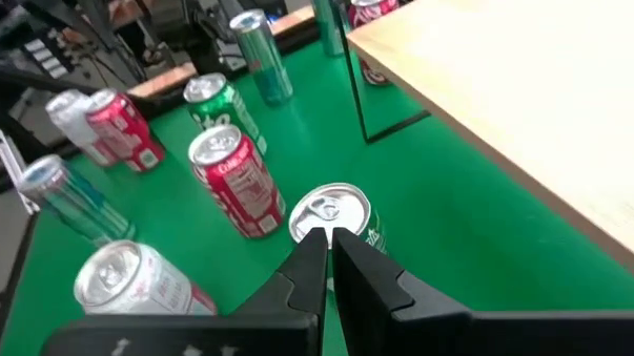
if the hand moves 0.71 metres straight ahead, does it still fall short of the green can near (x=211, y=95)
no
What's the lateral misalignment of the green can near (x=211, y=95) relative to the jaws? Give it in metres.
left 0.114 metres
Would the jaws have to travel up or down in the wrist-cam image to be aimed directly at the green can near (x=211, y=95)?
up
